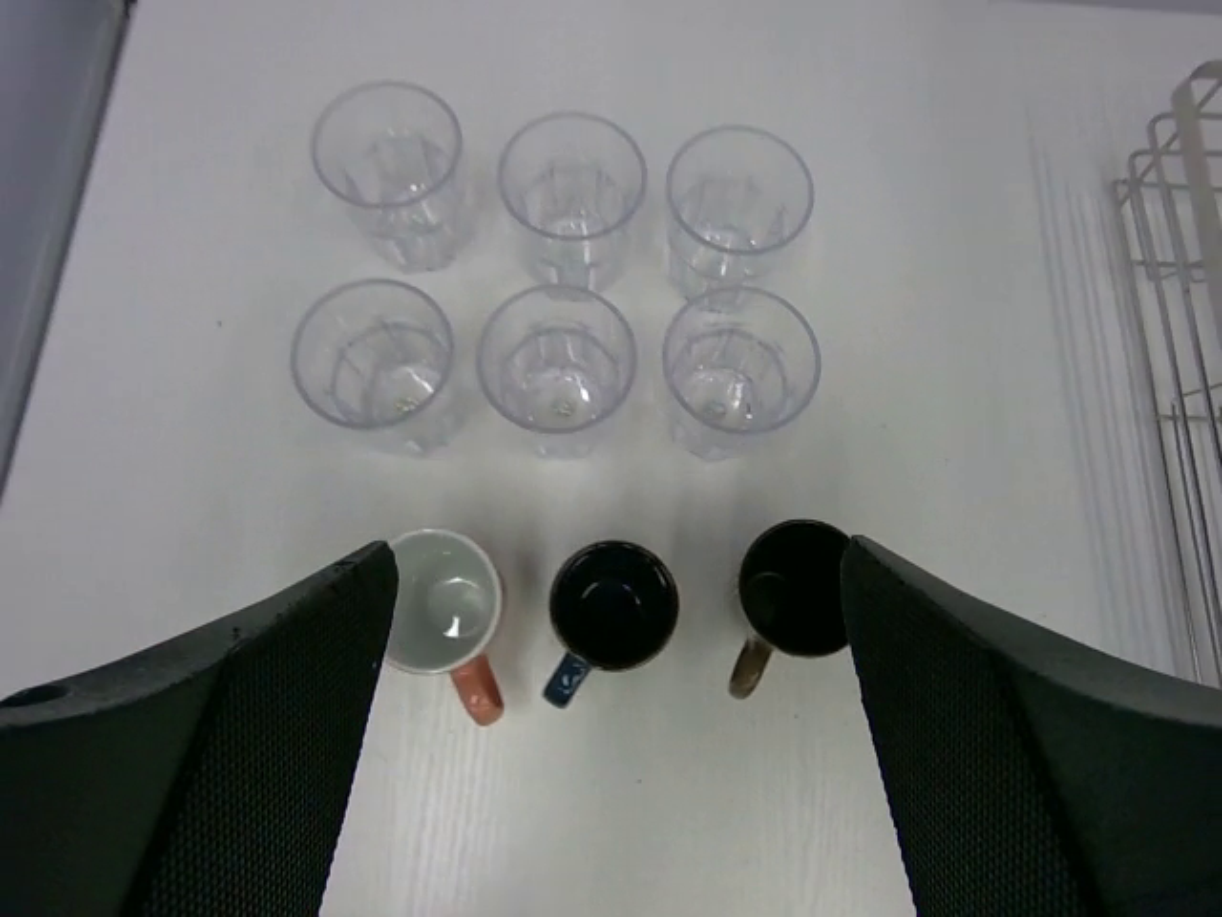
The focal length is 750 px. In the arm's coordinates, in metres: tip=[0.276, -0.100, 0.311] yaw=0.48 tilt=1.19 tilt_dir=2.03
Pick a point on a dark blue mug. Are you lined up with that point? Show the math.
Dark blue mug: at (613, 602)
Spot straight below the gripper: (592, 643)
Error right in the image ≈ 0.012 m
Error up in the image ≈ 0.024 m
Image right, in the arm's axes = (cos(yaw), sin(yaw)) = (cos(0.48), sin(0.48)) = (0.887, 0.462)
Image up, in the arm's axes = (-sin(yaw), cos(yaw)) = (-0.462, 0.887)
Move = error right × image right + error up × image up = 0.012 × (0.887, 0.462) + 0.024 × (-0.462, 0.887) = (0.000, 0.027) m
New position = tip + move = (0.276, -0.100) + (0.000, 0.027) = (0.276, -0.073) m
Distance to move = √(0.000² + 0.027²) = 0.027 m
Lined up (within 0.02 m)? 0.027 ≥ 0.02, so no
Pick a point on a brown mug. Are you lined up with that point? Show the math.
Brown mug: at (791, 564)
Spot straight below the gripper: (592, 643)
Error right in the image ≈ 0.108 m
Error up in the image ≈ 0.042 m
Image right, in the arm's axes = (cos(yaw), sin(yaw)) = (cos(0.48), sin(0.48)) = (0.887, 0.462)
Image up, in the arm's axes = (-sin(yaw), cos(yaw)) = (-0.462, 0.887)
Move = error right × image right + error up × image up = 0.108 × (0.887, 0.462) + 0.042 × (-0.462, 0.887) = (0.076, 0.087) m
New position = tip + move = (0.276, -0.100) + (0.076, 0.087) = (0.352, -0.013) m
Distance to move = √(0.076² + 0.087²) = 0.116 m
Lined up (within 0.02 m)? 0.116 ≥ 0.02, so no
